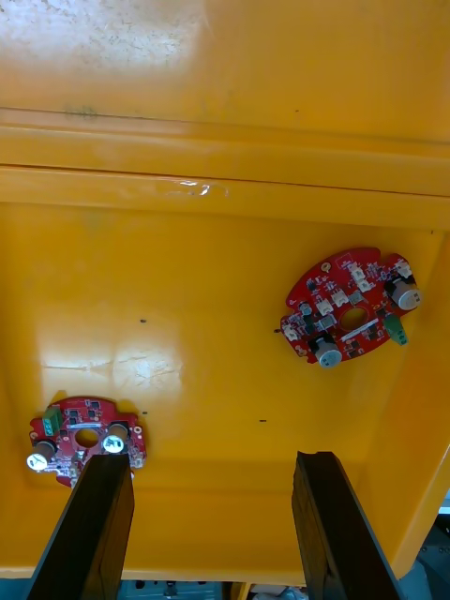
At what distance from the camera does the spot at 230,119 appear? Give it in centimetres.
20.4 centimetres

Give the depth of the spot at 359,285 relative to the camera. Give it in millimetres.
230 millimetres

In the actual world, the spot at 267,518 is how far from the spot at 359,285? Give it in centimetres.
22.7 centimetres

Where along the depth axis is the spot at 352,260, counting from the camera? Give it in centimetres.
22.5 centimetres

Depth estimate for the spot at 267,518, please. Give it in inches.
12.6 inches

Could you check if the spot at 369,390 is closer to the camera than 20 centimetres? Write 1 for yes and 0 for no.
0

